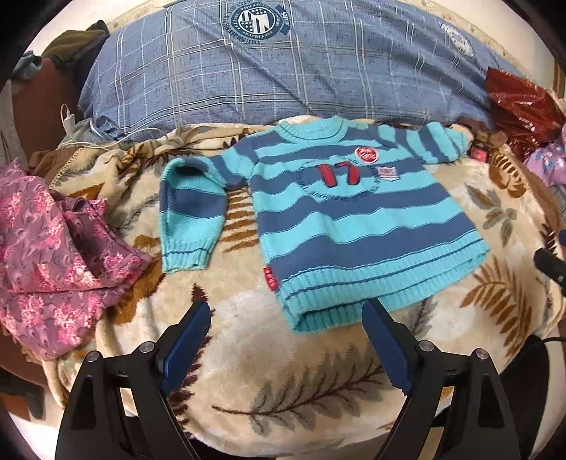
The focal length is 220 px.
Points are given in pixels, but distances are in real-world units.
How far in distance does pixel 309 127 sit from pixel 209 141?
0.756ft

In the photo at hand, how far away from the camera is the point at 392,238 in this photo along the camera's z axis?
0.826 feet

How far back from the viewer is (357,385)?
0.18 meters

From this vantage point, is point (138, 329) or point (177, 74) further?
point (177, 74)

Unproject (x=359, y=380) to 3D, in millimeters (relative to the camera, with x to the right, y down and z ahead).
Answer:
(75, 140, 181)

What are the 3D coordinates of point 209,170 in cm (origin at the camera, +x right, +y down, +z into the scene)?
(-11.4, -10.8, 30.7)

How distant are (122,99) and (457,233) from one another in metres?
0.84

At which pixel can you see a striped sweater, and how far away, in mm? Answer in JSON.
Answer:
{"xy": [354, 219], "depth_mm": 278}

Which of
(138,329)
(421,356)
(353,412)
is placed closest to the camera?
(421,356)

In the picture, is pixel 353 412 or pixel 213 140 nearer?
pixel 353 412

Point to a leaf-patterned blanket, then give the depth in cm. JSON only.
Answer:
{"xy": [248, 372], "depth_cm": 19.0}

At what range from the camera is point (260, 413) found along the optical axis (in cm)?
16.7

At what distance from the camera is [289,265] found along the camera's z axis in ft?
0.73

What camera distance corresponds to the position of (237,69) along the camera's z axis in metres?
0.41

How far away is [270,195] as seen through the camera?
322 millimetres

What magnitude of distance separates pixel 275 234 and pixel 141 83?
23.45 inches

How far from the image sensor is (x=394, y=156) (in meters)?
0.38

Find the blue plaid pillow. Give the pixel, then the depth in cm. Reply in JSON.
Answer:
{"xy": [283, 71], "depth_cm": 42.3}

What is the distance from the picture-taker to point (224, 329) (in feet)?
0.70

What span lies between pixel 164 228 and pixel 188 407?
0.22m
